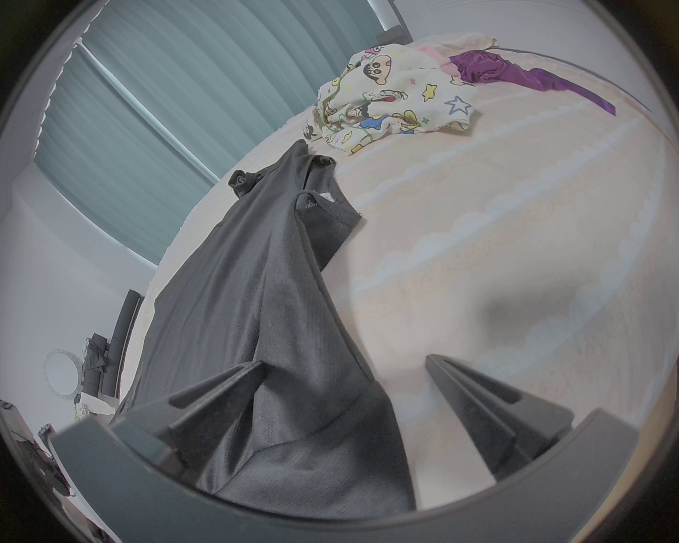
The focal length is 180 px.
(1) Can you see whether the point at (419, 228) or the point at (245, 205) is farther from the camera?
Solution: point at (245, 205)
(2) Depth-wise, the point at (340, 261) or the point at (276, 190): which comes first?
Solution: point at (340, 261)
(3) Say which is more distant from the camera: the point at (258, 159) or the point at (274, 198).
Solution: point at (258, 159)
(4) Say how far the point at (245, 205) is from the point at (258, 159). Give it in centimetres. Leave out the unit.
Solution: 44.5
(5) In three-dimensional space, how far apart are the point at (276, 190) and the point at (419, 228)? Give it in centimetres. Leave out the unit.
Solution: 21.5
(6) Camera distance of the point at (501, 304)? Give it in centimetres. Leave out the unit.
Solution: 7.0
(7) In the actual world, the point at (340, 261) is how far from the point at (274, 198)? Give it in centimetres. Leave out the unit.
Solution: 17.0
